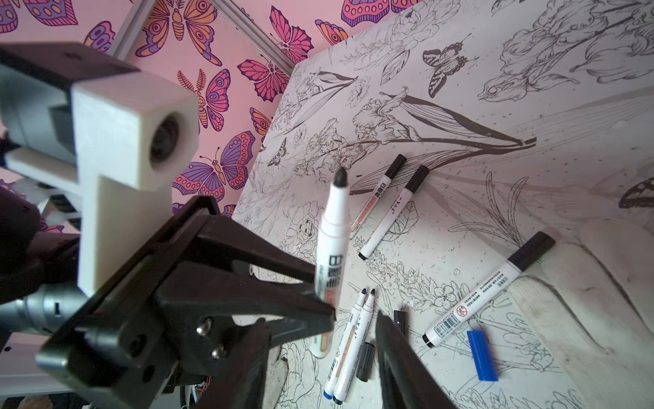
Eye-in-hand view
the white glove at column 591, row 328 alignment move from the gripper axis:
Right by 0.189 meters, then down by 0.059 meters.
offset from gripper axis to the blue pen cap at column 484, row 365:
Right by 0.133 meters, then down by 0.109 meters.
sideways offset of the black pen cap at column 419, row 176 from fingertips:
Right by 0.121 meters.
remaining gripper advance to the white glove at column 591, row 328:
0.046 meters.
